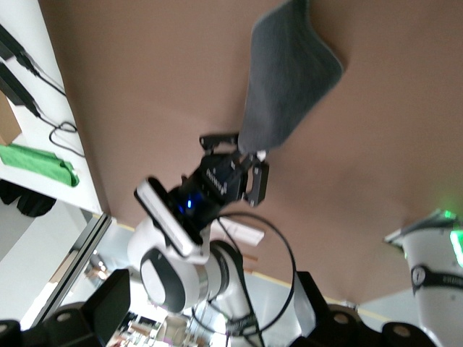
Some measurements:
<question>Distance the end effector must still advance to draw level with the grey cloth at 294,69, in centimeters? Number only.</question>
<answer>30.6</answer>
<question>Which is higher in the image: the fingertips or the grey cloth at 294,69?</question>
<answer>the grey cloth at 294,69</answer>
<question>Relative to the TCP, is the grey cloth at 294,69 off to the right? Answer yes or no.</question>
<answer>yes</answer>
